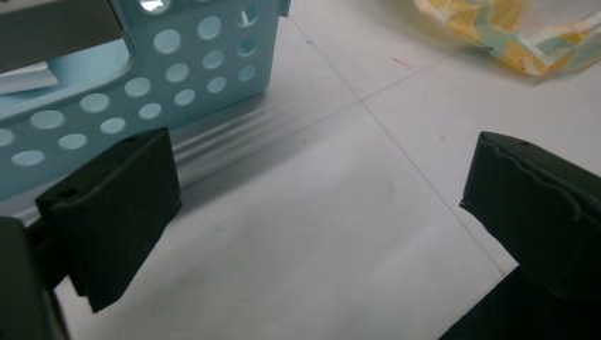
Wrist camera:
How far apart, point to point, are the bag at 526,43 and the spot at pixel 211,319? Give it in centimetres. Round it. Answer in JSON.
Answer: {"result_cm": 24}
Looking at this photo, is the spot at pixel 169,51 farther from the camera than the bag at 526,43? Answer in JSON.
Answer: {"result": false}
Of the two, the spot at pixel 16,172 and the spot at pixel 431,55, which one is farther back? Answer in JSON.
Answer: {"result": "spot at pixel 431,55"}
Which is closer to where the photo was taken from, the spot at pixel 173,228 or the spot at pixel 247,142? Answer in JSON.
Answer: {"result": "spot at pixel 173,228"}
